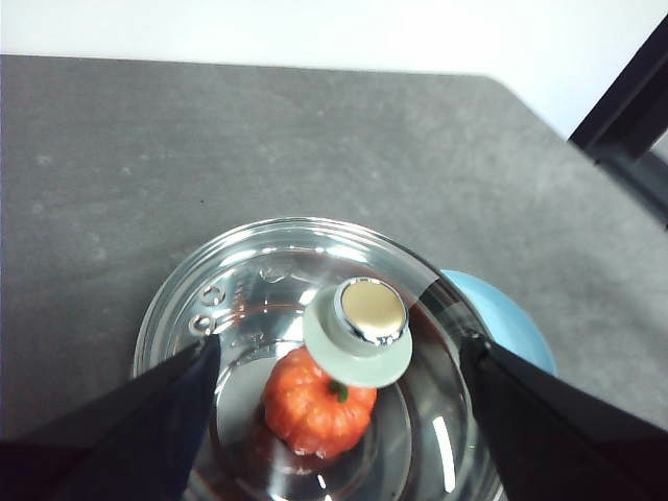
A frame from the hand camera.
<question>How far to go forward till I'm level with the pumpkin at pixel x=320, y=414? Round it. Tell me briefly.</question>
<answer>Approx. 15 cm.</answer>
<question>From the wrist cam's point of view, where is the pumpkin at pixel x=320, y=414 relative to the gripper's aim, horizontally and vertically? Round it. Answer in a sentence.</question>
<answer>I'd say 1 cm left and 14 cm down.</answer>
<question>How far ahead along the tool axis is the lid at pixel x=246, y=287 from the TCP? Round it. Tell me briefly.</question>
<answer>22 cm from the fingertips.</answer>
<question>Relative to the gripper, how far over to the left or right is the lid at pixel x=246, y=287? Round it. Tell me briefly.</question>
<answer>Looks like 7 cm left.</answer>
